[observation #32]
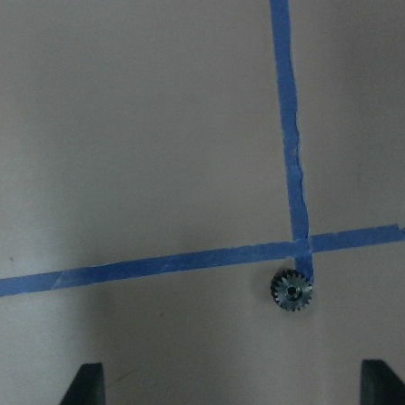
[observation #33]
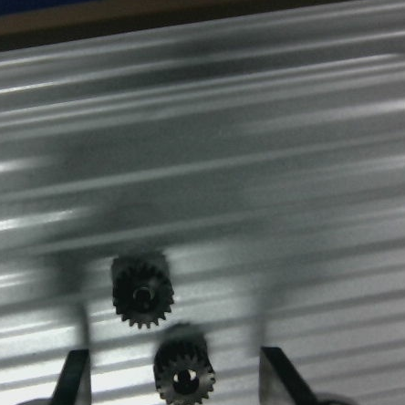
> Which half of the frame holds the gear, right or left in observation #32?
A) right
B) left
A
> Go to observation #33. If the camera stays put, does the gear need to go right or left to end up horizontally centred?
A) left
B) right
B
